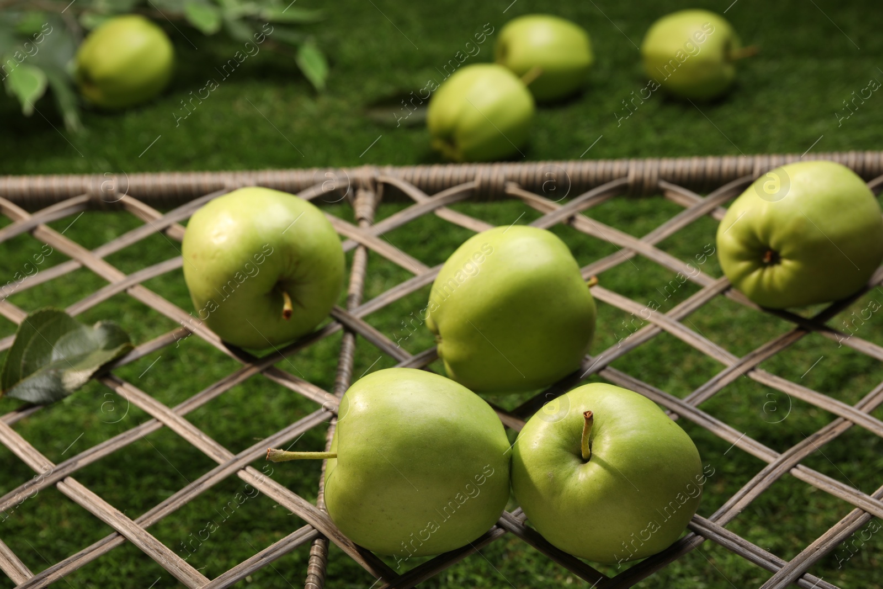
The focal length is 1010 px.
[request] Any idea how wide the blurred apple in background near <692, 54> is?
A: 6.6cm
B: 13.5cm
C: 9.5cm
D: 19.2cm
[reply] A
[request] The green apple near <414, 463> — how wide is it in reality?
A: 25.8cm
B: 7.1cm
C: 16.8cm
D: 10.9cm
[reply] B
[request] How far away from the viewer does the apple stem near <297, 455> sit?
A: 39.1cm
B: 186.5cm
C: 110.8cm
D: 65.9cm
[reply] A
[request] From the image, estimate how long the apple stem near <297, 455> really is.
A: 2.7cm
B: 5.5cm
[reply] A
[request] Grasp planning: width of the apple stem near <297, 455>?
[reply] 0.3cm
[request] How far is the apple stem near <297, 455> to the blurred apple in background near <692, 54>?
A: 30.1cm
B: 49.2cm
C: 18.4cm
D: 80.4cm
[reply] B
